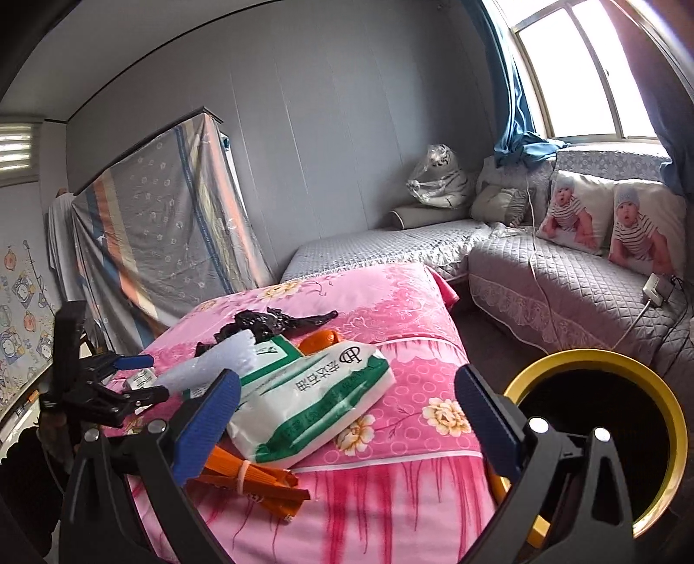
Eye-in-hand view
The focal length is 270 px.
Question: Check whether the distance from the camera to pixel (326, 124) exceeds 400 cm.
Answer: no

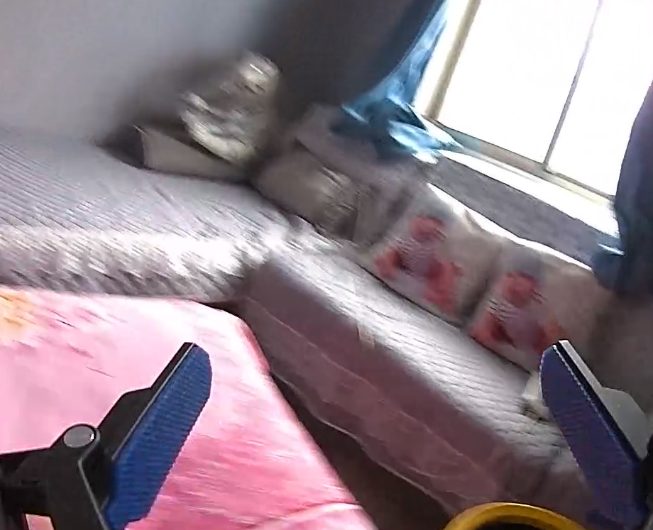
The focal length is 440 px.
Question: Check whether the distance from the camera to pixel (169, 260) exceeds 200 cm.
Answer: no

